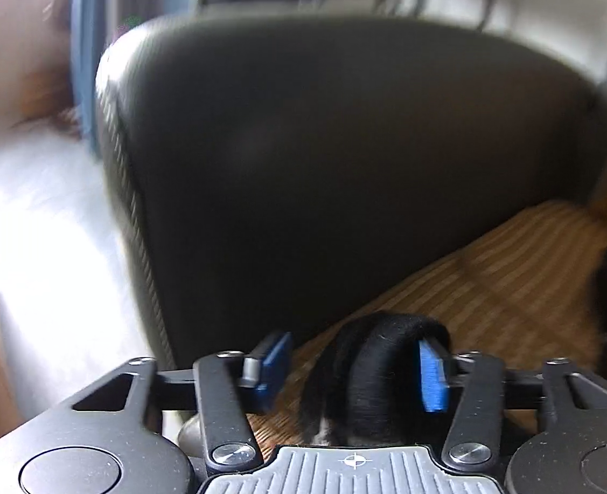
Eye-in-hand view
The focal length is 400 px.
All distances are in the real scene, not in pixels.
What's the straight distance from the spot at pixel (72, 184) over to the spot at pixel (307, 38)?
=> 138.5cm
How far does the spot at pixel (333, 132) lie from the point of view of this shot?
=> 27.8cm
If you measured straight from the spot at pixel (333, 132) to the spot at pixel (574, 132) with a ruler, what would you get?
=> 58.9cm
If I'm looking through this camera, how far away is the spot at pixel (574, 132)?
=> 60.4cm
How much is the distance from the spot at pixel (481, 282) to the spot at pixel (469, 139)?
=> 15.4cm
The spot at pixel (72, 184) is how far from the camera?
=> 133.3cm
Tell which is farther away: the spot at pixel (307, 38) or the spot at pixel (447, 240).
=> the spot at pixel (447, 240)
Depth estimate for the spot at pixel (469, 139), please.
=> 39.4cm
